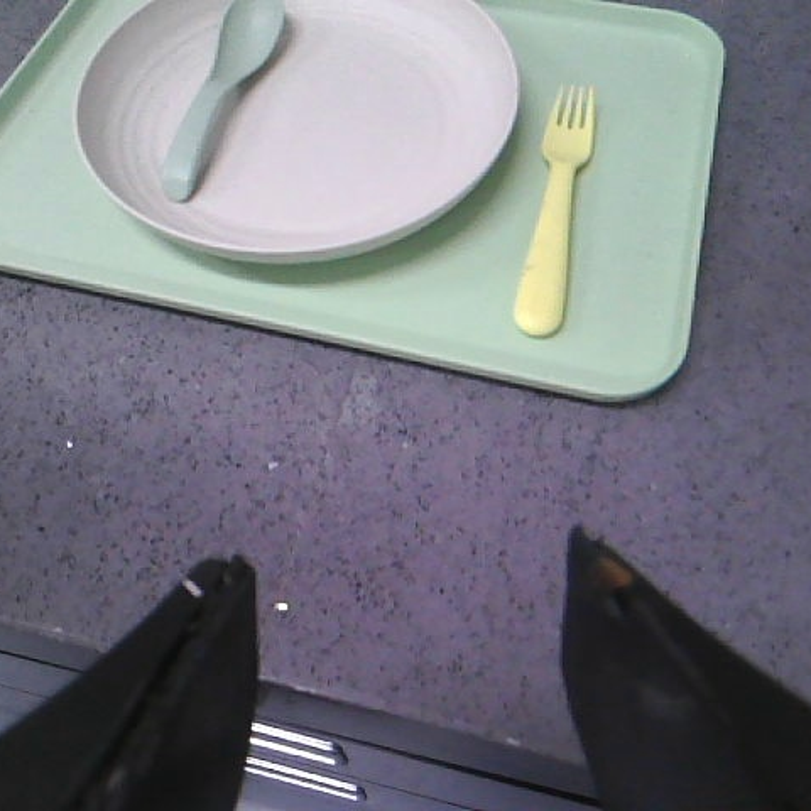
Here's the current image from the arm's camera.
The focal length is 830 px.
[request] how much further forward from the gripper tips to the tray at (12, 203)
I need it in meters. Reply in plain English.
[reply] Approximately 0.329 metres.
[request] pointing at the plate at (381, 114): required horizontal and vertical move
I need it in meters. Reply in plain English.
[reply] About 0.010 metres to the left and 0.050 metres up.
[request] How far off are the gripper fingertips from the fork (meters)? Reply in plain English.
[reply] It's 0.367 metres.
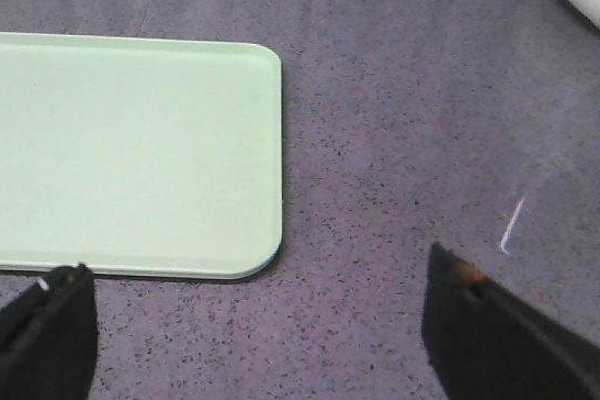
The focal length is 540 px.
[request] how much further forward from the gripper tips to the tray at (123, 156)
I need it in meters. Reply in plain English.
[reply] Approximately 0.280 metres.
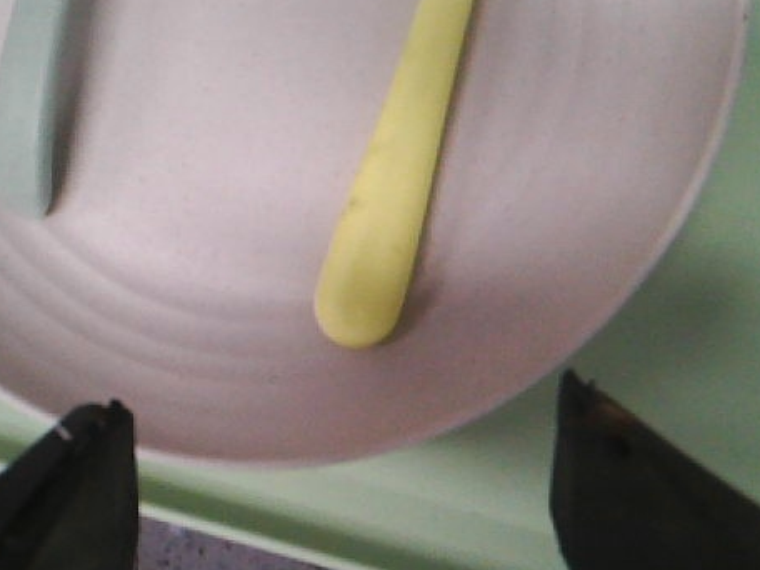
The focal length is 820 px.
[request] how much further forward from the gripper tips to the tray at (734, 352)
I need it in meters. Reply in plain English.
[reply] Approximately 0.093 metres.
